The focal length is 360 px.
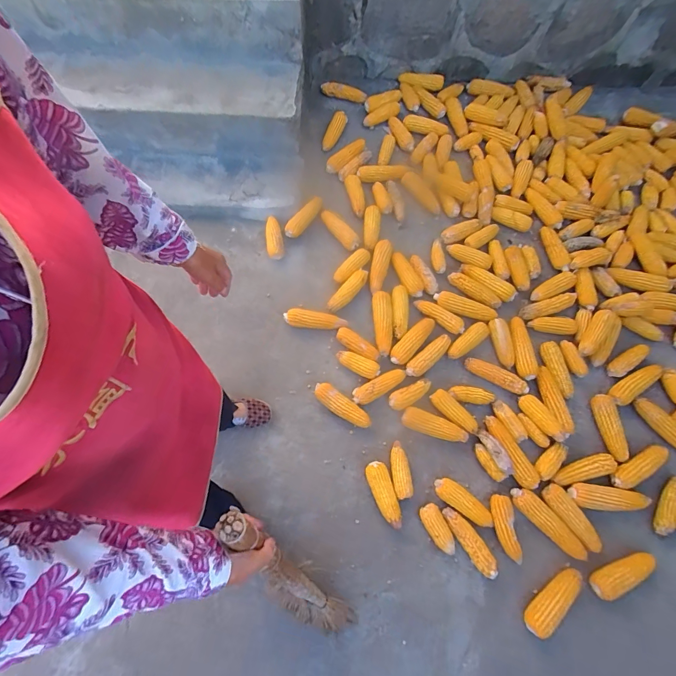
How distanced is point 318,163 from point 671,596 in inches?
74.87

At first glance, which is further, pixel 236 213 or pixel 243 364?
pixel 236 213

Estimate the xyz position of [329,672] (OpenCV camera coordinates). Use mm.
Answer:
(-20, 838, 915)

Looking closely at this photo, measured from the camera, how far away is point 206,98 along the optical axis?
1.31 metres

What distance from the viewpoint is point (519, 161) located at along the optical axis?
5.327ft

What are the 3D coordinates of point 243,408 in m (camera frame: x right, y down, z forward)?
(-0.291, 0.218, 1.124)

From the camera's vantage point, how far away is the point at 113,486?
430 millimetres

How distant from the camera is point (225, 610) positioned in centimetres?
95.1

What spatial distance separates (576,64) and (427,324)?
1740 millimetres

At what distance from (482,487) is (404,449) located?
255mm

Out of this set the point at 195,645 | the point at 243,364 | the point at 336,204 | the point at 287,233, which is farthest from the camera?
the point at 336,204

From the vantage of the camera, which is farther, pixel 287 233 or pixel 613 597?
pixel 287 233

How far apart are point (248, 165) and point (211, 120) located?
0.655ft

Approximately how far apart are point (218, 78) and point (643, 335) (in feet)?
5.85

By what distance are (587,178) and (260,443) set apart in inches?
69.46

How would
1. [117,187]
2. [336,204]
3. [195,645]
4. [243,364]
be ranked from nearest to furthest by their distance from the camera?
[117,187] → [195,645] → [243,364] → [336,204]

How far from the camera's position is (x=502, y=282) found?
1337 mm

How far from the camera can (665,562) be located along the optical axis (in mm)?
1015

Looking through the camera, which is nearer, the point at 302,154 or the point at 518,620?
the point at 518,620

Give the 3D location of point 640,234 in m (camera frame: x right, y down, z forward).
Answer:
(1.208, -0.414, 1.456)

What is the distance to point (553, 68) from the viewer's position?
6.111ft

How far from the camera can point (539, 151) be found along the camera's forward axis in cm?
166.8

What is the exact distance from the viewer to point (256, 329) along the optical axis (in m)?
1.26
